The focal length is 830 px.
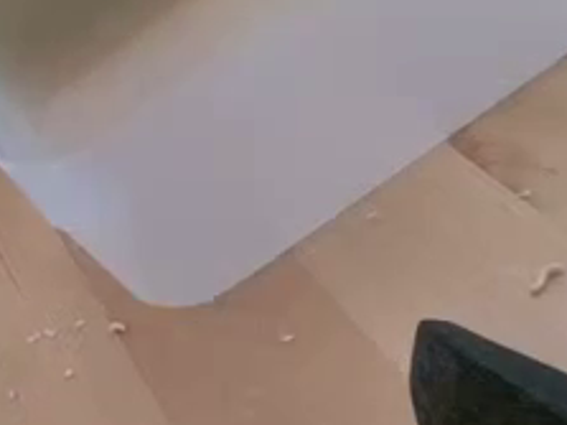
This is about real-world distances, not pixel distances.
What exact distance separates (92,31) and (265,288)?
0.111 meters

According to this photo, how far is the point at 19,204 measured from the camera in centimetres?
24.5

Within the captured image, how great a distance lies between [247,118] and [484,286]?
3.24 inches

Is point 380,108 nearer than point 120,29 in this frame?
Yes

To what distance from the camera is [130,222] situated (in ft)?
0.732

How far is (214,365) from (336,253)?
39 mm

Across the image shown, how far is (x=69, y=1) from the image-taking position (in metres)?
0.250

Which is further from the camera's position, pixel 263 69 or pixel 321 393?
pixel 263 69

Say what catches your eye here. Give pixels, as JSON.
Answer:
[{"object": "clear tray", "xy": [347, 1]}]

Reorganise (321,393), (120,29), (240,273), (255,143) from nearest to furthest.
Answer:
(321,393) → (240,273) → (255,143) → (120,29)

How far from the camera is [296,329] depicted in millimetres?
192

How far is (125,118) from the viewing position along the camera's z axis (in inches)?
9.82

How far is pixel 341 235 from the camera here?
0.205 meters

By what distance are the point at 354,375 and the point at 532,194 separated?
0.057m

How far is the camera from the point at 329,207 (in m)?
0.211

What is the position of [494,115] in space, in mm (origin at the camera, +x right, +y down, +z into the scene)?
(49, -23, 215)

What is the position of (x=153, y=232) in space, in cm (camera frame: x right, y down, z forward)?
(-3.5, 0.5, 21.8)

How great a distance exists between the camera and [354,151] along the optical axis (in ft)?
0.715
